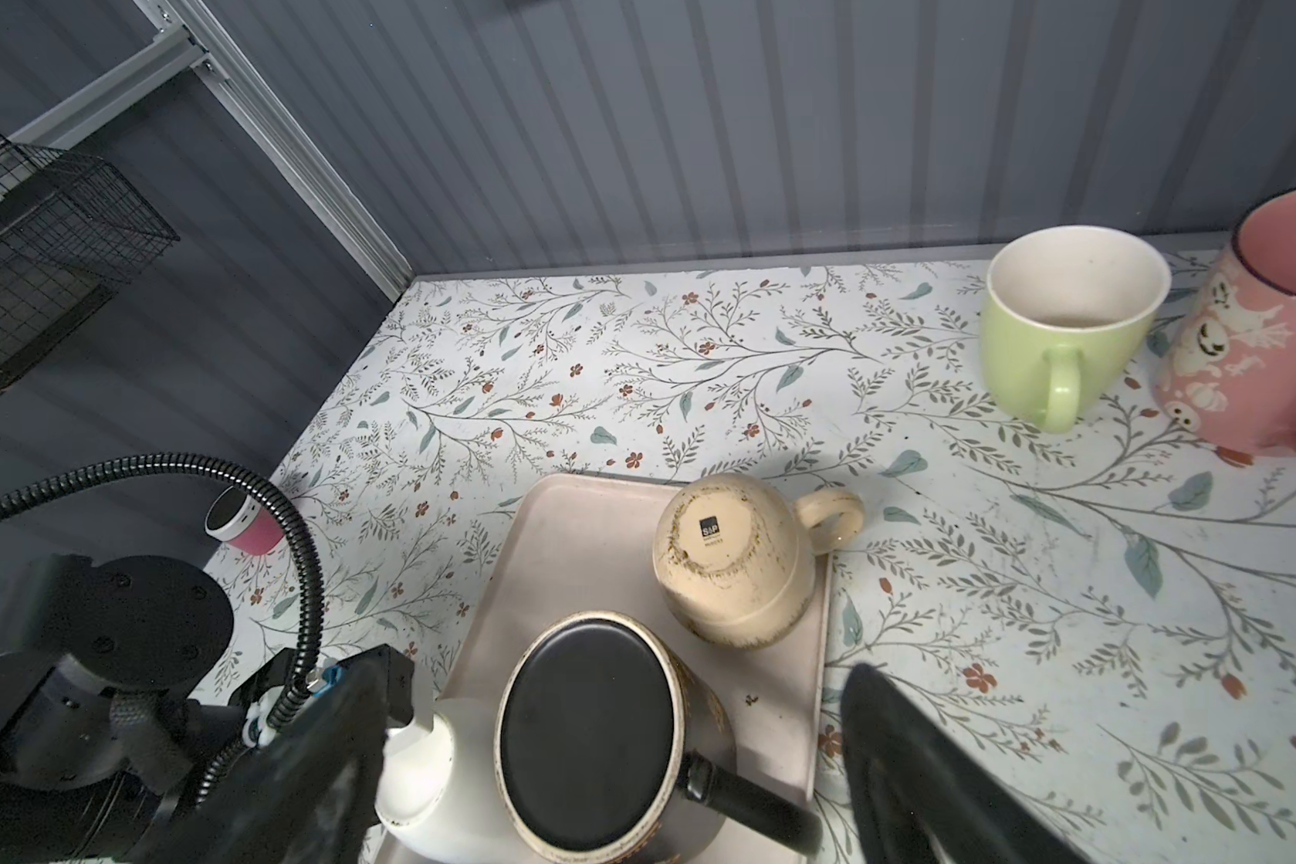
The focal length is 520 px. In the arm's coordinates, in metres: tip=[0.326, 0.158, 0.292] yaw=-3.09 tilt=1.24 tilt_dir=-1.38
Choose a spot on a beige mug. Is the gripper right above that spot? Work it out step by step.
Beige mug: pixel (735, 549)
Going straight down, the gripper lands at: (778, 825)
Offset right in the image ≈ 0.001 m
Offset up in the image ≈ 0.114 m
Image right, in the arm's axes = (cos(yaw), sin(yaw)) = (cos(-3.09), sin(-3.09)) = (-0.999, -0.052)
Image up, in the arm's axes = (-sin(yaw), cos(yaw)) = (0.052, -0.999)
Move = offset right × image right + offset up × image up = 0.001 × (-0.999, -0.052) + 0.114 × (0.052, -0.999) = (0.005, -0.114) m
Target = tip + move = (0.326, 0.158) + (0.005, -0.114) = (0.331, 0.044) m
Length of the move = √(0.005² + (-0.114)²) = 0.114 m
Lined up (within 0.02 m)? 0.114 ≥ 0.02, so no
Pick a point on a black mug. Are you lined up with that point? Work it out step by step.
Black mug: pixel (621, 787)
Going straight down, the gripper lands at: (778, 825)
Offset right in the image ≈ -0.061 m
Offset up in the image ≈ 0.010 m
Image right, in the arm's axes = (cos(yaw), sin(yaw)) = (cos(-3.09), sin(-3.09)) = (-0.999, -0.052)
Image up, in the arm's axes = (-sin(yaw), cos(yaw)) = (0.052, -0.999)
Move = offset right × image right + offset up × image up = -0.061 × (-0.999, -0.052) + 0.010 × (0.052, -0.999) = (0.061, -0.007) m
Target = tip + move = (0.326, 0.158) + (0.061, -0.007) = (0.387, 0.151) m
Length of the move = √(0.061² + (-0.007)²) = 0.061 m
Lined up (within 0.02 m)? 0.061 ≥ 0.02, so no
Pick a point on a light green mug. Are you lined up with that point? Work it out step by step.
Light green mug: pixel (1074, 282)
Going straight down, the gripper lands at: (778, 825)
Offset right in the image ≈ 0.240 m
Offset up in the image ≈ 0.256 m
Image right, in the arm's axes = (cos(yaw), sin(yaw)) = (cos(-3.09), sin(-3.09)) = (-0.999, -0.052)
Image up, in the arm's axes = (-sin(yaw), cos(yaw)) = (0.052, -0.999)
Move = offset right × image right + offset up × image up = 0.240 × (-0.999, -0.052) + 0.256 × (0.052, -0.999) = (-0.226, -0.268) m
Target = tip + move = (0.326, 0.158) + (-0.226, -0.268) = (0.100, -0.110) m
Length of the move = √((-0.226)² + (-0.268)²) = 0.351 m
Lined up (within 0.02 m)? 0.351 ≥ 0.02, so no
